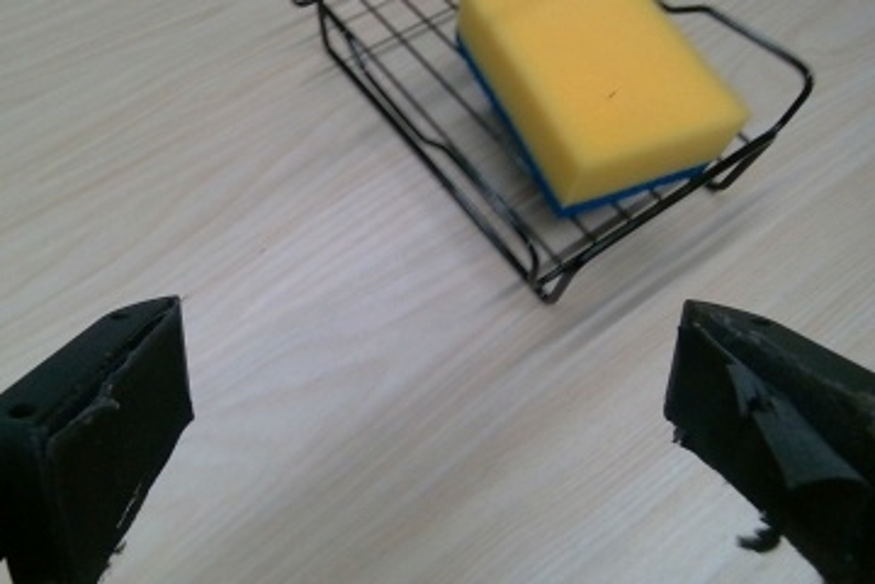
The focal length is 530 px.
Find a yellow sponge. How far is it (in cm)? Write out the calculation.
Pixel: (613, 100)
Edge pixels: (511, 126), (675, 30)
Apparent size = sqrt((675 - 511)^2 + (126 - 30)^2) = 190 px
Actual size: about 7.4 cm
Distance = focal length * actual size / apparent size = 530 * 7.4 / 190 = 20.6 cm
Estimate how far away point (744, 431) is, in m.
0.07
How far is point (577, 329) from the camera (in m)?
0.23
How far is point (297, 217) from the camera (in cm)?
25.8
